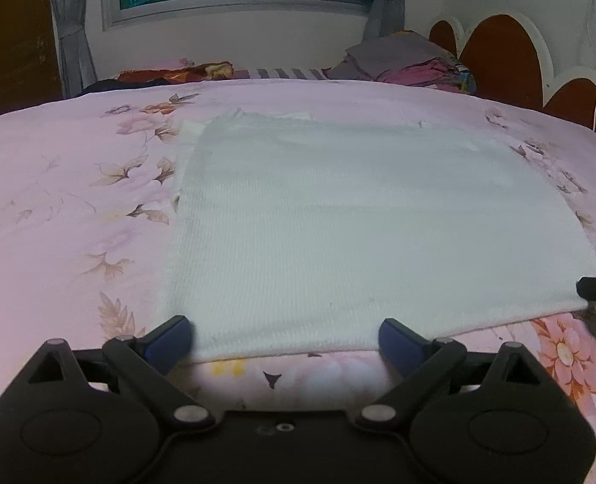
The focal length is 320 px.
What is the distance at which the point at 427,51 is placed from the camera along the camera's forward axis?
122.4 cm

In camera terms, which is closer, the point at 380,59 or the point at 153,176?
the point at 153,176

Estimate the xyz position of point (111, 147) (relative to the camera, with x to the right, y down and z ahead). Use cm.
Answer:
(-18.8, -9.8, 27.2)

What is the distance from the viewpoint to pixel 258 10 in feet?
4.704

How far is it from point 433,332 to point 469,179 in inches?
7.37

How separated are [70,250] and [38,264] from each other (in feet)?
0.086

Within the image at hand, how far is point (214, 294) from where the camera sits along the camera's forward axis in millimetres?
152

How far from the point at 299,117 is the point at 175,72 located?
3.840ft

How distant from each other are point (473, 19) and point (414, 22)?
43.8 cm

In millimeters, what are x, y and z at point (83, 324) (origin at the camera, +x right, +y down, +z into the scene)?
(-109, 42, 131)

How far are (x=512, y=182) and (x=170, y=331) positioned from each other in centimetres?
33.7

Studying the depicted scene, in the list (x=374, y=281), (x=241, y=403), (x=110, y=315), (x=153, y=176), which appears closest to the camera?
(x=241, y=403)

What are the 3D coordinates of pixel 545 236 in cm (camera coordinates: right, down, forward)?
(21.5, -0.6, 21.4)

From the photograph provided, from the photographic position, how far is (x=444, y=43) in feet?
4.742

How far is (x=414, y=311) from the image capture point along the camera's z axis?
0.153 metres

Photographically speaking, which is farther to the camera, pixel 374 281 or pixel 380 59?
pixel 380 59

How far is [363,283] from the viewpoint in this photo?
165 mm

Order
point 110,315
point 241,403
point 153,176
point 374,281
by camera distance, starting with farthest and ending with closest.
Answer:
point 153,176 → point 374,281 → point 110,315 → point 241,403

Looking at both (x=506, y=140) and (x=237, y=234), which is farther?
(x=506, y=140)

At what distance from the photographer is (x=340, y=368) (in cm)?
12.8

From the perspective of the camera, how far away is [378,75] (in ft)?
4.153

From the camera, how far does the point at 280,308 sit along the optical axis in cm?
14.9

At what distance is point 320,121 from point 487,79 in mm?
1420
